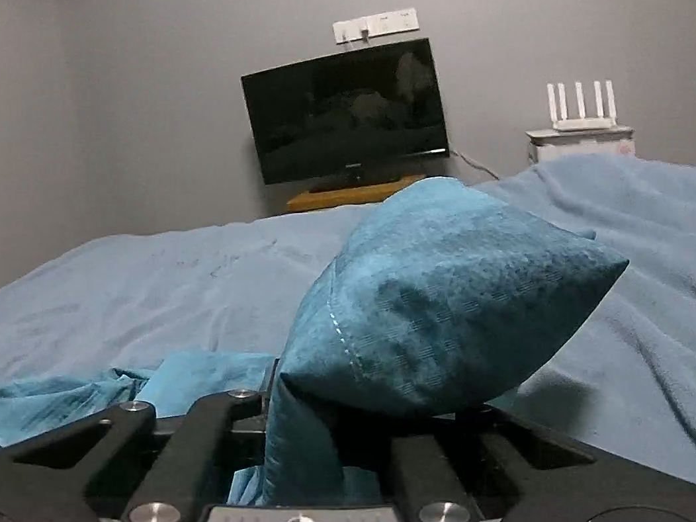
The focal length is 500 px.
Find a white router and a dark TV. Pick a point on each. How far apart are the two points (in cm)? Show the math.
White router: pixel (560, 108), depth ≈ 179.3 cm
Dark TV: pixel (350, 110), depth ≈ 194.0 cm
Gap in the image plane ≈ 86.3 cm
Depth gap = 194.0 - 179.3 = 14.7 cm
Straight-line distance = √(gap in the image plane² + depth gap²) = √(86.3² + 14.7²) = 87.5 cm
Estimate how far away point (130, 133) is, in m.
2.482
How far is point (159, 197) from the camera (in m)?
2.529
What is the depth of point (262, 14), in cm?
209.0
